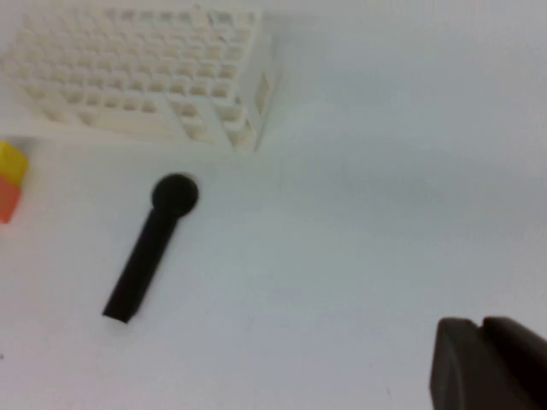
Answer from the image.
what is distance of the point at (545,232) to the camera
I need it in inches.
12.0 in
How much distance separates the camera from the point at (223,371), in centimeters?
31.1 cm
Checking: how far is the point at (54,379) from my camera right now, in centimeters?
33.2 cm
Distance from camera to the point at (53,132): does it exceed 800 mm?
No
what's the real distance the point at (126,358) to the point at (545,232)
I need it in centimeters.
26.5 cm
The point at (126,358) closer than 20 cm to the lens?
No
